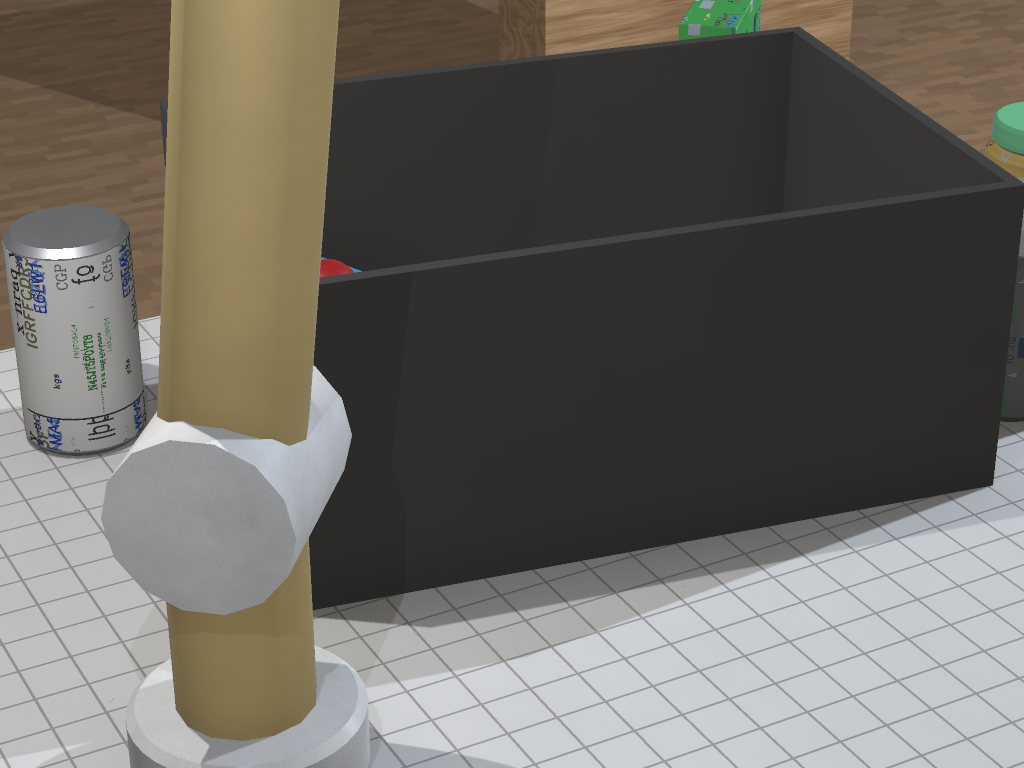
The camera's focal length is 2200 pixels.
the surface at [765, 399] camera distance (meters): 1.09
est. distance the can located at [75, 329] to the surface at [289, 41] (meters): 0.42
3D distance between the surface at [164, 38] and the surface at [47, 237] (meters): 2.64
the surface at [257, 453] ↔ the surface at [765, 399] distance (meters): 0.34
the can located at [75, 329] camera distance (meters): 1.15
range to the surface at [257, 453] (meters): 0.83
